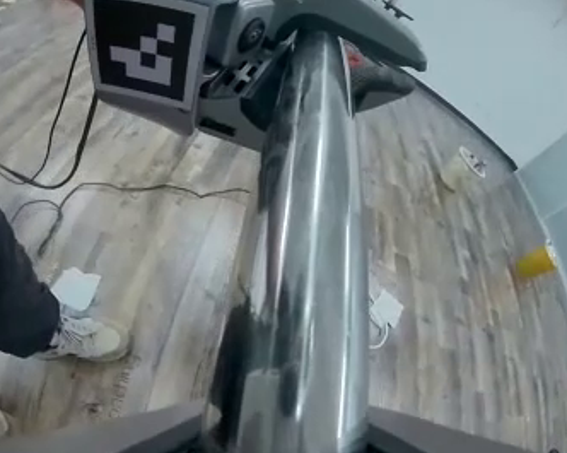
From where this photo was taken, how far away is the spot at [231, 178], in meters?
roughly 0.984 m
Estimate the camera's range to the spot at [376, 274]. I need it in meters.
roughly 1.002 m
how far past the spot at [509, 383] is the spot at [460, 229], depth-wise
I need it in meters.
roughly 0.542 m
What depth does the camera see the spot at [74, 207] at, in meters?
roughly 0.697 m
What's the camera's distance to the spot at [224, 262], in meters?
roughly 0.787 m
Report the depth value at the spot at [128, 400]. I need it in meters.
roughly 0.472 m
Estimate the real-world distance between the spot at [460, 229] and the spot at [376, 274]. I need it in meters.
roughly 0.938 m
